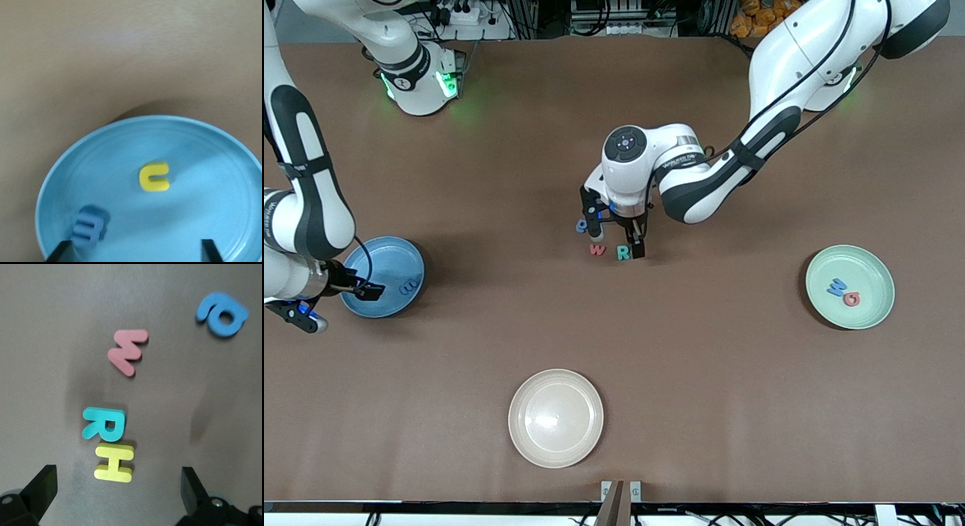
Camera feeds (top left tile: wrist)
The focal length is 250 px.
How far across, left or right, is the blue letter at pixel (88, 226) from the jaws? Reply in plain English. -> About 4.7 centimeters left.
lateral delta fingertips to the small yellow letter at pixel (152, 175)
Reply in plain English. -> 1.0 centimeters right, more or less.
Which way should you move, and how far in each direction, so you point directly at the light blue plate at pixel (217, 193)? Reply in plain English. -> I'd say 6.7 centimeters right and 2.0 centimeters up.
Using the camera on my hand, how far up or down is the small yellow letter at pixel (152, 175) from where I point? Reply in plain English. -> Jog 3.7 centimeters up.
Measured only along the gripper's pointing direction, how far away from the fingertips is the blue letter at pixel (88, 226)? Reply in plain English. -> 5.8 centimeters more.
how far forward must the claw go to be level with the light blue plate at pixel (217, 193)
Reply in plain English. -> Around 5.7 centimeters forward.
